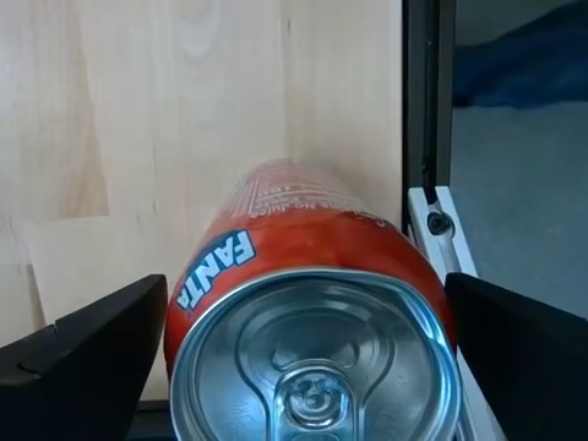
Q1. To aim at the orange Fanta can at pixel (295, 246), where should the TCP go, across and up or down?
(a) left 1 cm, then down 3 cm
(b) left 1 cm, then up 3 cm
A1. b

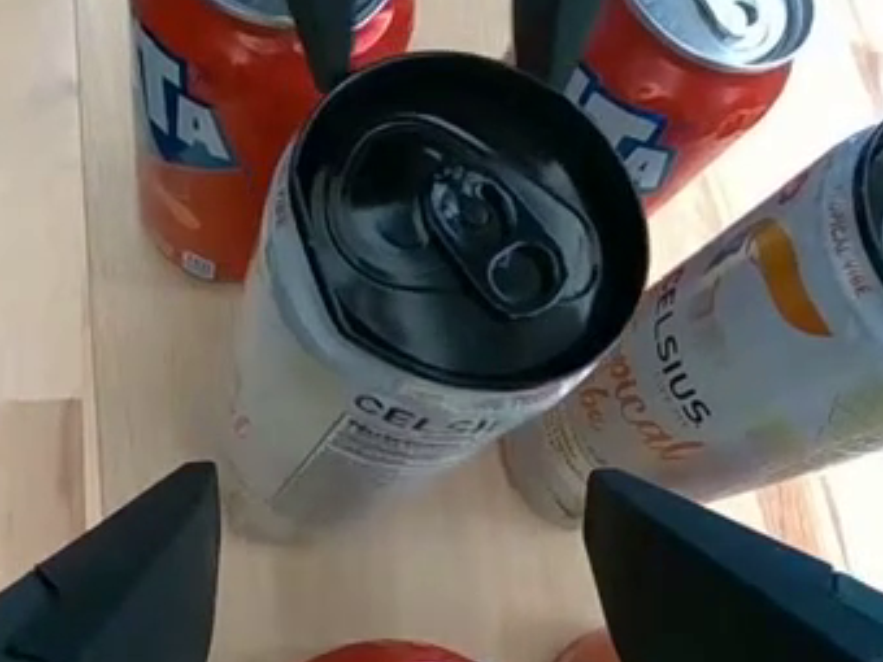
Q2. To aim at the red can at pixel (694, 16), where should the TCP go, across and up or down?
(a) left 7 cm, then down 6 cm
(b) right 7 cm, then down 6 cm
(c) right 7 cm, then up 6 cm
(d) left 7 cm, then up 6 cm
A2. c

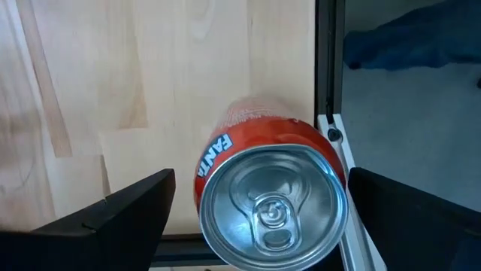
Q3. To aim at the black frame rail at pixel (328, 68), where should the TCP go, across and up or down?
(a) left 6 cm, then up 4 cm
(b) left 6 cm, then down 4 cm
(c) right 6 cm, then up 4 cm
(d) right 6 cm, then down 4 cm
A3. c

